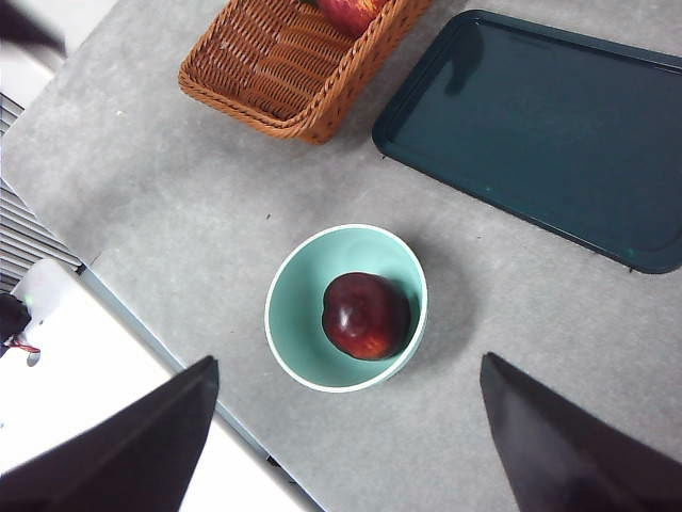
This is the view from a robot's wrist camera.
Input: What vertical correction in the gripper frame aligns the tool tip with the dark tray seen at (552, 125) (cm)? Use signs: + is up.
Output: +3.0
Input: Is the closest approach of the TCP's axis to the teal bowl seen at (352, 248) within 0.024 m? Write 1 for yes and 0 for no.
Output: 0
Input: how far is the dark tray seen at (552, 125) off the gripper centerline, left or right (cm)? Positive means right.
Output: +15.9
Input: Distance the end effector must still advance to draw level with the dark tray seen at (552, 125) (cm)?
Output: 28.5
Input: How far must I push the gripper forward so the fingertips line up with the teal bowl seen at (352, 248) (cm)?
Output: 24.6
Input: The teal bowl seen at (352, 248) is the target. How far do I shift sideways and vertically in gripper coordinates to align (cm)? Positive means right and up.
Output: [+0.2, -5.8]
